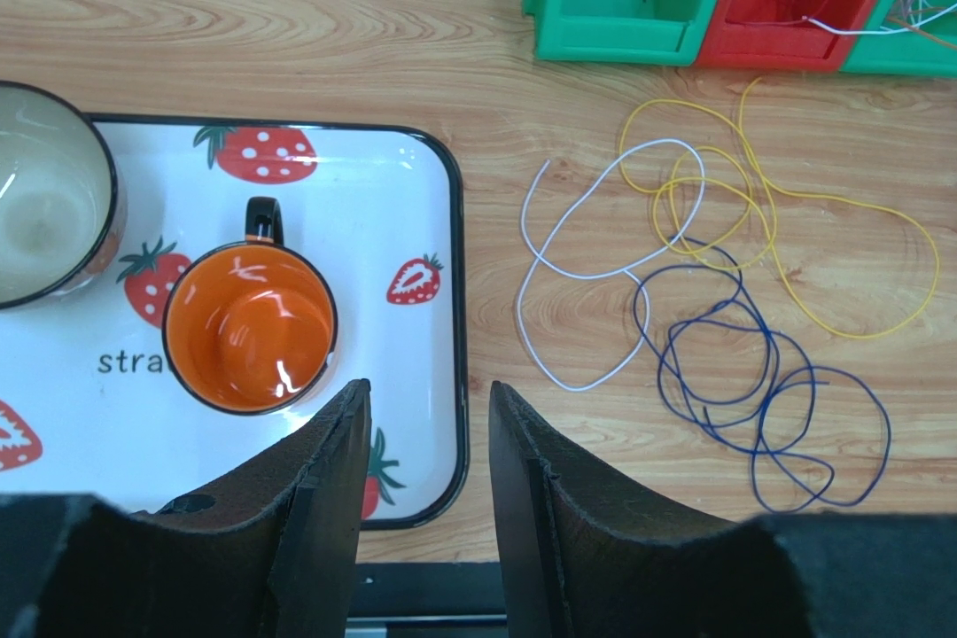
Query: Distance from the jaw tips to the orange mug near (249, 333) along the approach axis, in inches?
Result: 5.9 inches from the fingertips.
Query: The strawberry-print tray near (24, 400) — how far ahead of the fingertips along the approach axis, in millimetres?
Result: 106 millimetres ahead.
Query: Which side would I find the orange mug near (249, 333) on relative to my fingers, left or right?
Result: Left!
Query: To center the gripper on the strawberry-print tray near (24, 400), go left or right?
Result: Left.
